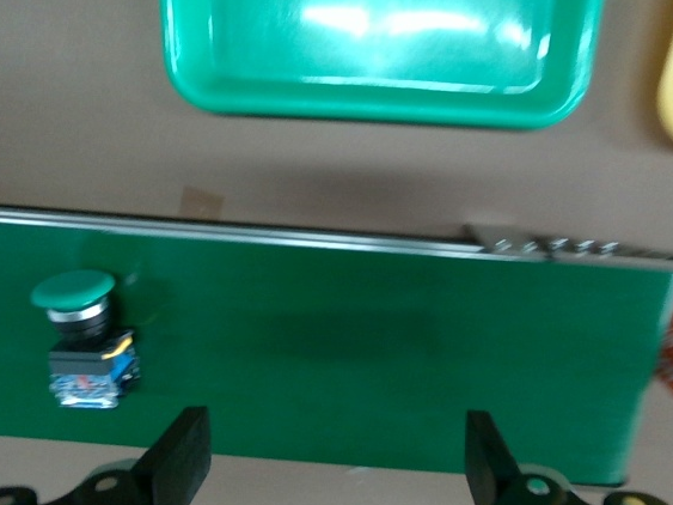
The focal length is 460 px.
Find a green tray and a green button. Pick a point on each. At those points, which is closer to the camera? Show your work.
Green tray: pixel (442, 44), depth ≈ 28.8 cm
Green button: pixel (73, 290), depth ≈ 25.2 cm
Compare the depths: 25.2 < 28.8
Closer: green button
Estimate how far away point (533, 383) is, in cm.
27.9
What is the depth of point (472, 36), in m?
0.285
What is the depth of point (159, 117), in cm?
31.0
